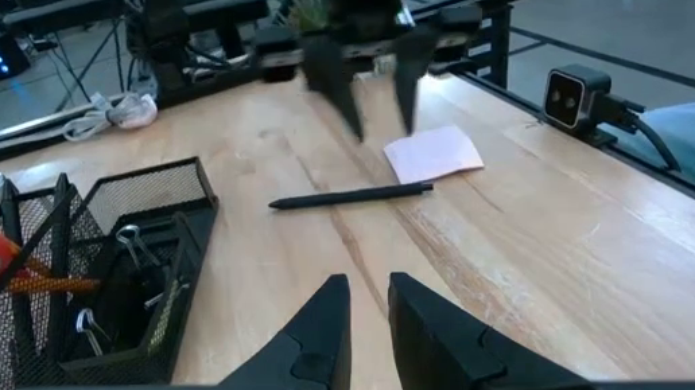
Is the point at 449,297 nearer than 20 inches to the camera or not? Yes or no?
Yes
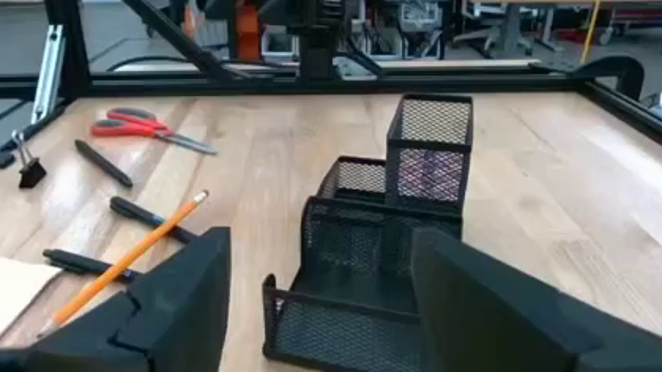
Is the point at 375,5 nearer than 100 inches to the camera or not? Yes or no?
Yes
